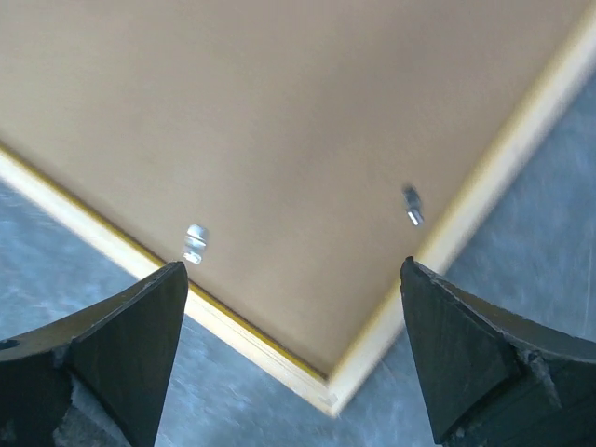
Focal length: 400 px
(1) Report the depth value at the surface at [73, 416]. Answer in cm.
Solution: About 7 centimeters.
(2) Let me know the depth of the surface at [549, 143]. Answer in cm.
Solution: About 24 centimeters.
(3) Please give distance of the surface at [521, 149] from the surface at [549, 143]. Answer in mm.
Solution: About 30 millimeters.
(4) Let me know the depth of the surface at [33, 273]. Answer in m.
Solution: About 0.29 meters.
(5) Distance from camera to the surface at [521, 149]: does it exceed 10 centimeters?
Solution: Yes.
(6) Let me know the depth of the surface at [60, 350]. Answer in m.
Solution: About 0.07 meters.
